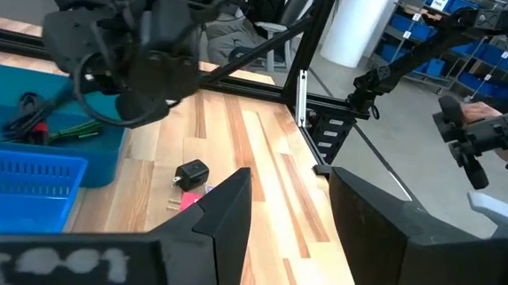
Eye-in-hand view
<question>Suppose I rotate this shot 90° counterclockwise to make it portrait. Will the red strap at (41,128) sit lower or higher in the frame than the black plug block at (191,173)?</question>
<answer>Lower.</answer>
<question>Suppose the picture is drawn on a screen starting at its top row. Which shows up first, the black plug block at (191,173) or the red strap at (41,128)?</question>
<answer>The red strap.</answer>
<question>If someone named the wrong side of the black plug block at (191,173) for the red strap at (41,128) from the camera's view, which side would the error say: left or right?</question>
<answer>Right.</answer>
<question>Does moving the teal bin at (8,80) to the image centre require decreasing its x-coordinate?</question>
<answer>No.</answer>
